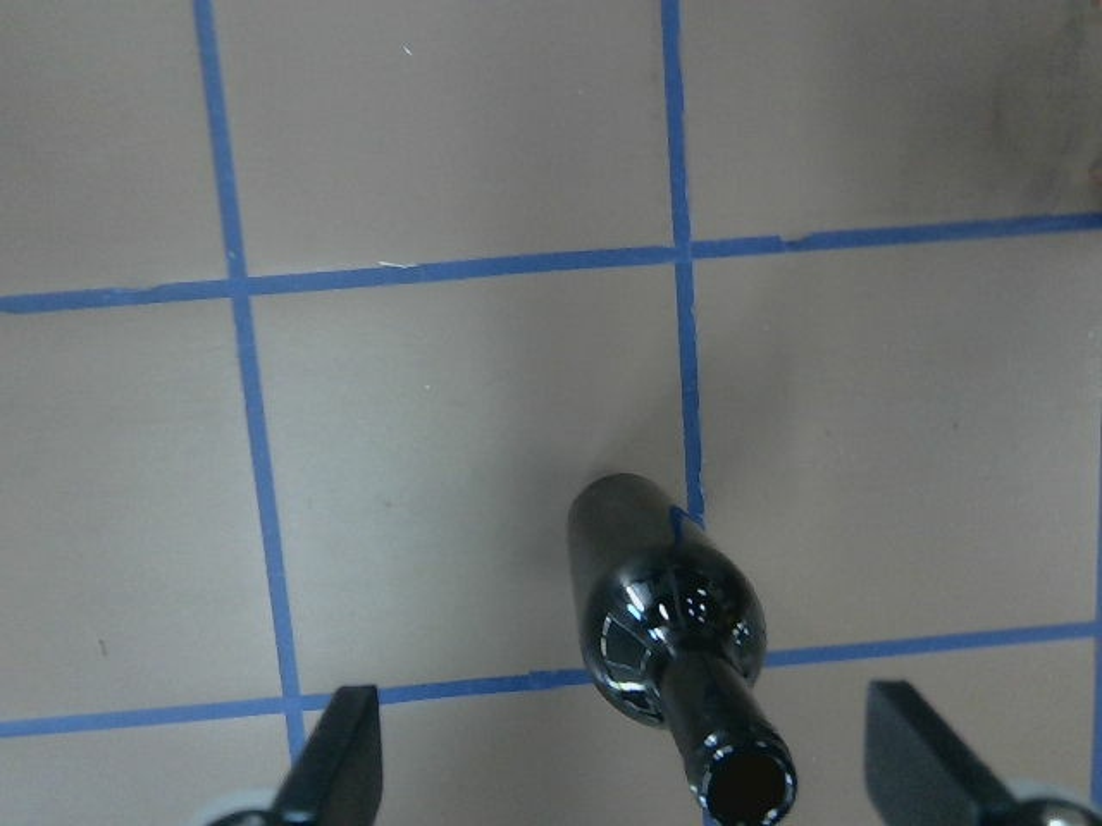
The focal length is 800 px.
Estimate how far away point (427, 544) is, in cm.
45.1
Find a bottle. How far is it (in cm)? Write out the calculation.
Position in the image: (672, 623)
Edge pixels: (589, 671), (763, 635)
Size in the image = √((763 - 589)² + (671 - 635)²) = 178 px
Actual size ≈ 6.7 cm
Depth = focal length × actual size / size in the image = 800 × 6.7 / 178 = 30.1 cm
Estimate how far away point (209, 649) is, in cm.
45.3
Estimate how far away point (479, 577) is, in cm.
45.5
